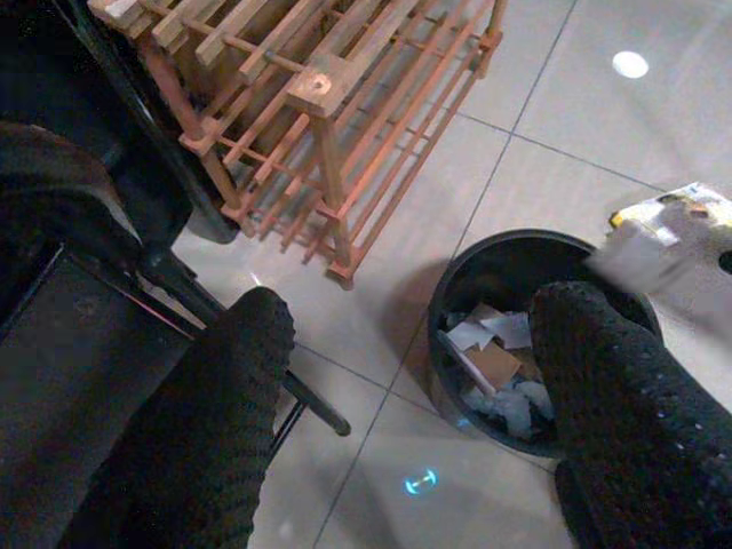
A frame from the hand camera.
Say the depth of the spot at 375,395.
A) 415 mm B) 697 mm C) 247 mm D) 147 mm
B
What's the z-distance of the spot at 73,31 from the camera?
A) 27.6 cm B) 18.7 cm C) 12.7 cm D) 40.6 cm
D
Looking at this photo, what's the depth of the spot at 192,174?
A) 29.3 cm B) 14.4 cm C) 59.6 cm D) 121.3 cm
C
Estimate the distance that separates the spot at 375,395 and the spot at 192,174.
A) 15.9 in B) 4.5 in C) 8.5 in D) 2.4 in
A
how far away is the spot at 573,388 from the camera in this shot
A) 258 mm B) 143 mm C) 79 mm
C
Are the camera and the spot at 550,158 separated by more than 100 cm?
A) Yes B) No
B
